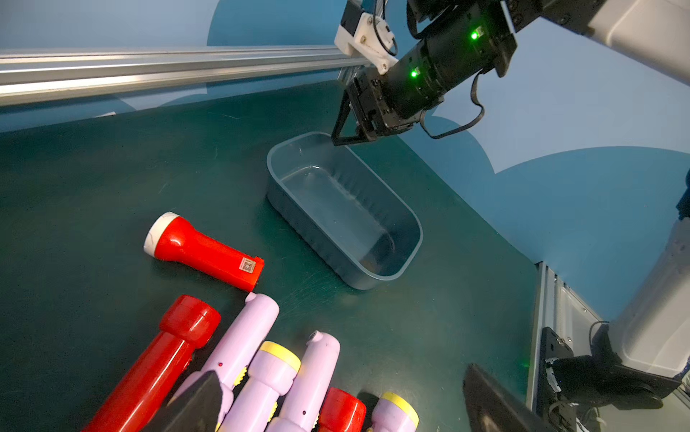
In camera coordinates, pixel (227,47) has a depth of 15.9 inches.
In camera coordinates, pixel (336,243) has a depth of 12.1 inches.
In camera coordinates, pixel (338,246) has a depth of 12.1 inches.
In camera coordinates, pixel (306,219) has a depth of 12.7 inches.
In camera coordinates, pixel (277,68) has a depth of 18.6 inches.
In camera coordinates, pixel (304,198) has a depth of 15.3 inches.
